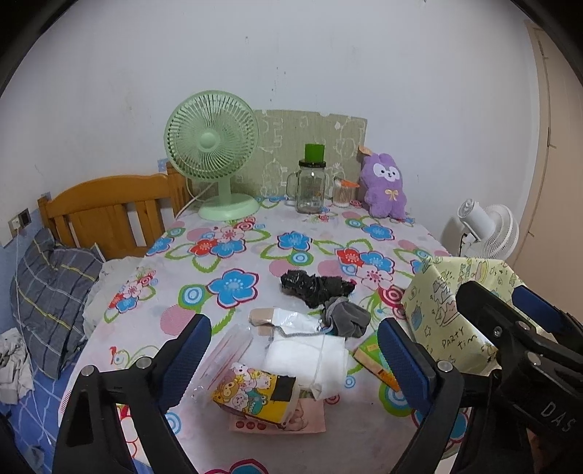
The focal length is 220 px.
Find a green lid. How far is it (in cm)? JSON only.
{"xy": [314, 150], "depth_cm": 52.4}
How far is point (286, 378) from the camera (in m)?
0.188
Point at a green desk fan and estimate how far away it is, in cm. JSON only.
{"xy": [211, 133], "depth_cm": 39.1}
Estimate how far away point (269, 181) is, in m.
0.689
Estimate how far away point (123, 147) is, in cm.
54.7
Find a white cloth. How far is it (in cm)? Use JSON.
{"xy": [316, 361], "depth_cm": 21.4}
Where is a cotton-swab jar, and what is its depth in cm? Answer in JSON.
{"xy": [343, 191], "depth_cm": 63.2}
